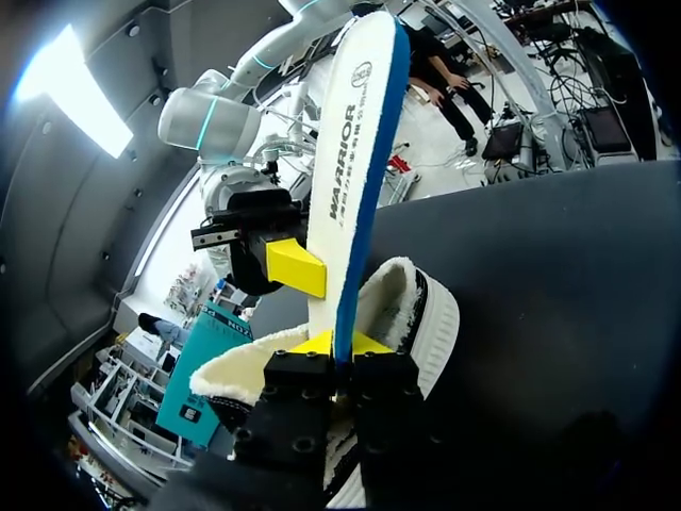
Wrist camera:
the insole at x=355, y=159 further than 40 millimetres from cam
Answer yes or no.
Yes.
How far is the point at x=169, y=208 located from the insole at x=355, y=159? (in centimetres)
484.5 centimetres.
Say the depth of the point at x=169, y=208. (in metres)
3.420 metres.
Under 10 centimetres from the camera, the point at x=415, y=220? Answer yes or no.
No.
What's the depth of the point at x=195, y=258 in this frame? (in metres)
3.877 metres.
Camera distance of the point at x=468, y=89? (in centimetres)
110.7 centimetres.
